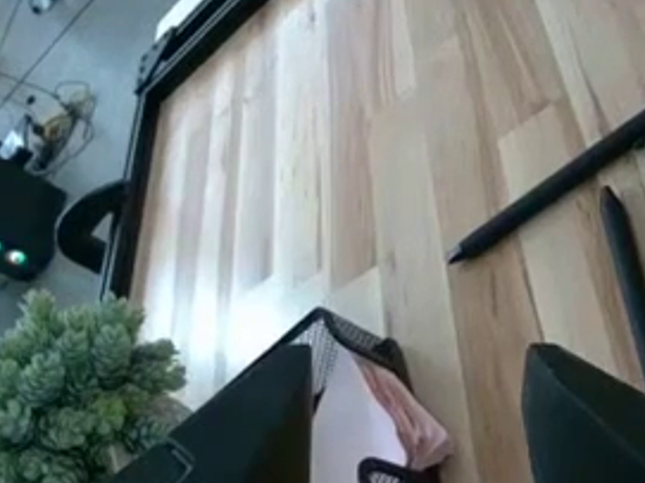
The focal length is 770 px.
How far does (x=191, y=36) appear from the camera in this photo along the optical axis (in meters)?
0.82

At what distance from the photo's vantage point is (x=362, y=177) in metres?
0.49

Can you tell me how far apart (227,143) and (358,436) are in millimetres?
377

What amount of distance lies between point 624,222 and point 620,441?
266mm

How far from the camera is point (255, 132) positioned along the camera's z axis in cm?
63.9

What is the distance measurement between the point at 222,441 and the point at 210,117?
669 mm

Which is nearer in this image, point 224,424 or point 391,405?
point 224,424

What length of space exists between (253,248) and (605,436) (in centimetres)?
48.6

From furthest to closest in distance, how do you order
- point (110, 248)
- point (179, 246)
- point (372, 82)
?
point (110, 248) → point (179, 246) → point (372, 82)

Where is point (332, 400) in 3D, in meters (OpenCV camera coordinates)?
(0.005, 0.078, 0.378)

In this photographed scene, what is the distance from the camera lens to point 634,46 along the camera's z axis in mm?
364

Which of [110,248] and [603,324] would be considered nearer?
[603,324]

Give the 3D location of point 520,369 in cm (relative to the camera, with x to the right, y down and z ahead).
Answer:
(8.6, 5.6, 33.0)

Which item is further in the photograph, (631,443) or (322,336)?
(322,336)

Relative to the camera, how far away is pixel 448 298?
0.38 metres

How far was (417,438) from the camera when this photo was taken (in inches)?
13.01

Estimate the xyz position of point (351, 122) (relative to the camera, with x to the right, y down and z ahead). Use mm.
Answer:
(20, -82, 532)

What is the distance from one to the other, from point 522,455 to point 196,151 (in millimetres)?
479

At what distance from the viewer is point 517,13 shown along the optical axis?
0.45 m

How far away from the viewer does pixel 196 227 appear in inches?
25.12

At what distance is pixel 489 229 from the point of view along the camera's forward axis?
1.229ft

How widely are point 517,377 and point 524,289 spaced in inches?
1.68

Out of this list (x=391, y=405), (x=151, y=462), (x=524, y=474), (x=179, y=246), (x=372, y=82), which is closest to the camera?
(x=151, y=462)
